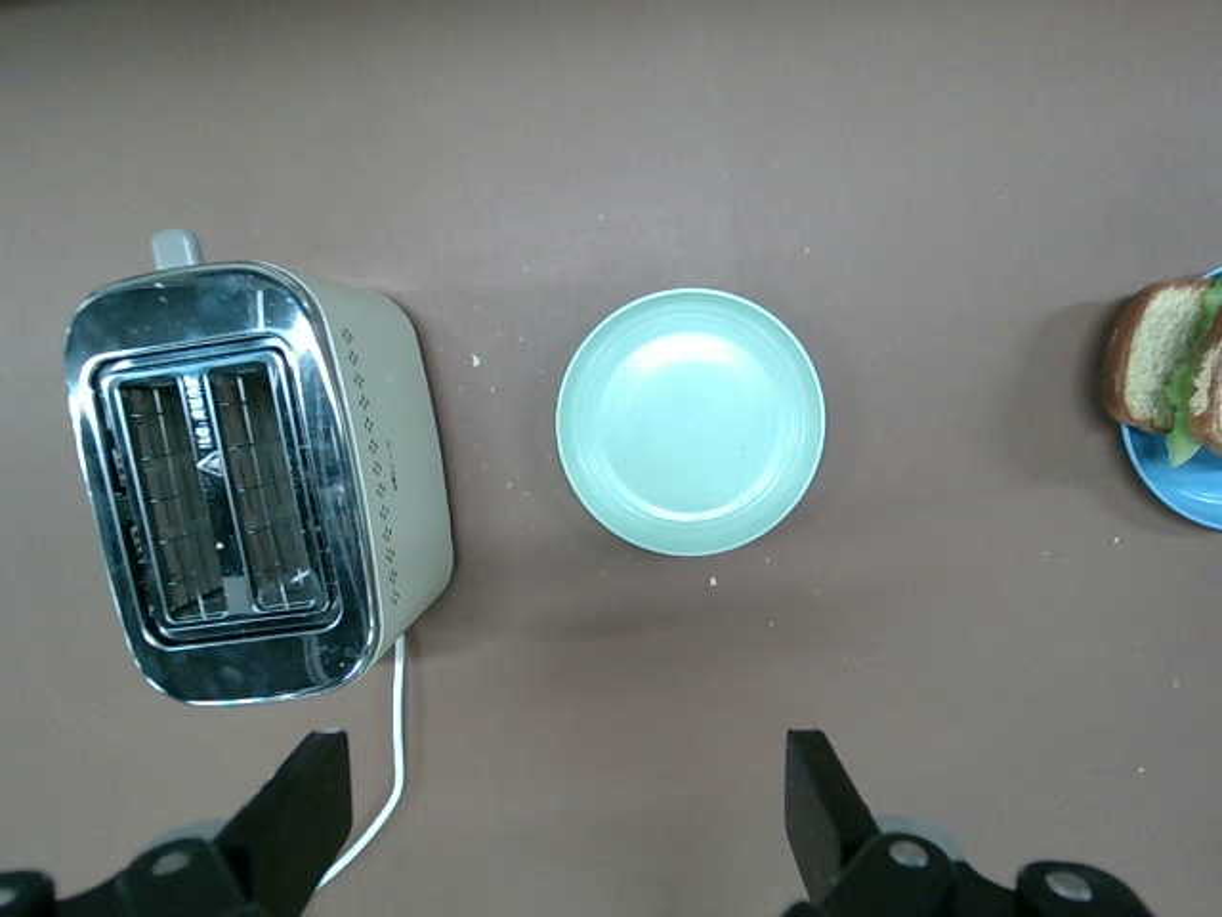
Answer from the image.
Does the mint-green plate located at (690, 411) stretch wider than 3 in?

yes

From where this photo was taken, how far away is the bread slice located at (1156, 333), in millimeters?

about 503 mm

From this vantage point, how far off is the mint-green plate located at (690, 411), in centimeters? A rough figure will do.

about 57 cm

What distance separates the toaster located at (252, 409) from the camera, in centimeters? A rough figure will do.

about 43 cm

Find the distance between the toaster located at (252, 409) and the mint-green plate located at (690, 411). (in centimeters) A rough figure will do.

about 30 cm

